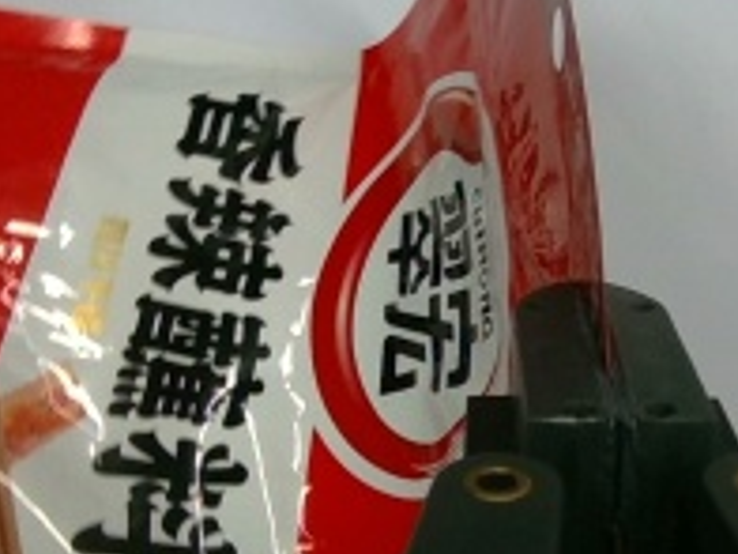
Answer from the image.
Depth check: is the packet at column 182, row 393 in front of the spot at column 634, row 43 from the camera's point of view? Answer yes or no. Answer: Yes.
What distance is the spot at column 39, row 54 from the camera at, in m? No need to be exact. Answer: That's 0.22 m.
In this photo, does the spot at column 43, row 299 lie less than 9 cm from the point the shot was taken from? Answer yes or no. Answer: No.
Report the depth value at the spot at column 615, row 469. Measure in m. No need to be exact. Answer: Looks like 0.08 m.
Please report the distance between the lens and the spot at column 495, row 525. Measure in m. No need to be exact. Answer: Approximately 0.06 m.
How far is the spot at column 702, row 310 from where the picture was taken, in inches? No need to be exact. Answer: 7 in.
